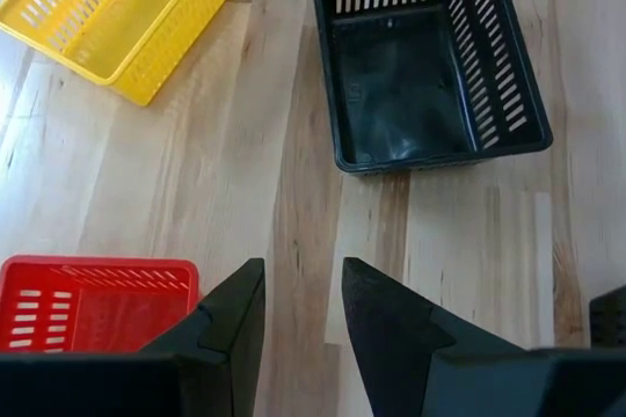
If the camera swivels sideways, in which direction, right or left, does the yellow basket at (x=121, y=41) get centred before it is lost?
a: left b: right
a: left
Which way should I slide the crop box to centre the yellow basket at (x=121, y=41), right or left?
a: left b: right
a: left
